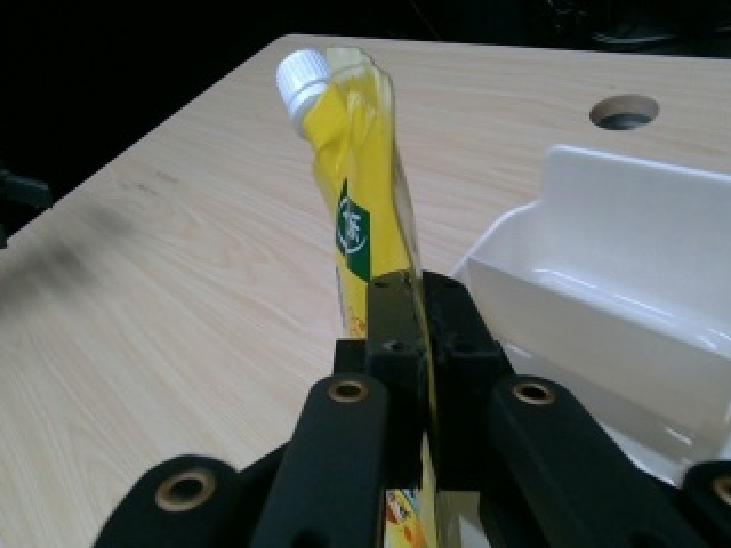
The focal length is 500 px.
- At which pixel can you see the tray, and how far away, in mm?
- column 679, row 229, 230 mm
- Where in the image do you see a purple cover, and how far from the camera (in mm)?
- I can't tell, because I don't see any purple cover.
